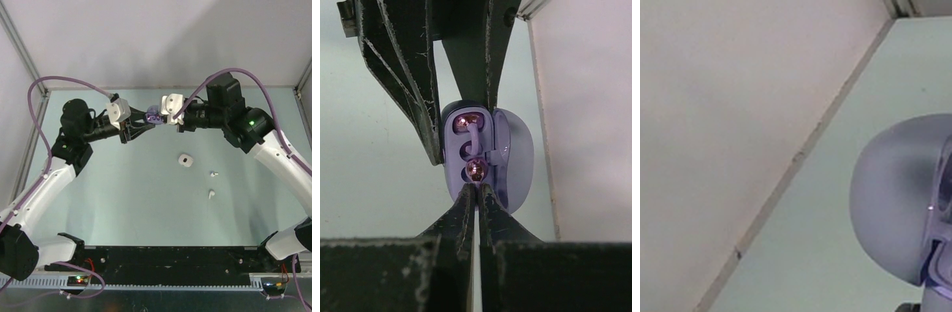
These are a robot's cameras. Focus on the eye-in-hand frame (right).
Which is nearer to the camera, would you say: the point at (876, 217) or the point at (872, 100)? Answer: point at (876, 217)
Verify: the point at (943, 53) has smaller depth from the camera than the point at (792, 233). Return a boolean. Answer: false
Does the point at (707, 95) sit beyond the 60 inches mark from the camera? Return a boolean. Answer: false
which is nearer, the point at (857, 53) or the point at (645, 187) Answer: point at (645, 187)
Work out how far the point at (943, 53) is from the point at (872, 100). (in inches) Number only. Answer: 4.1
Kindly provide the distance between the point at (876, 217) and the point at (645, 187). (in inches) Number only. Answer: 22.4
